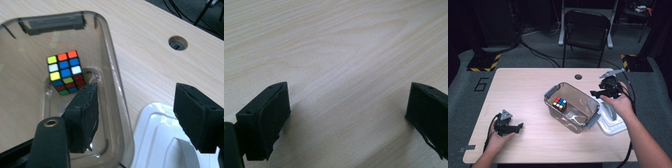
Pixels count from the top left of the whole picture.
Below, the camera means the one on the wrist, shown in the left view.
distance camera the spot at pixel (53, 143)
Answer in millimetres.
56
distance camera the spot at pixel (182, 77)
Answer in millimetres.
328
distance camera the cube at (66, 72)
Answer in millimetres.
269
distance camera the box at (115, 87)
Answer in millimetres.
180
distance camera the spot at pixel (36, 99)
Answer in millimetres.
316
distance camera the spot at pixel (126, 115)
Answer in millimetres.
164
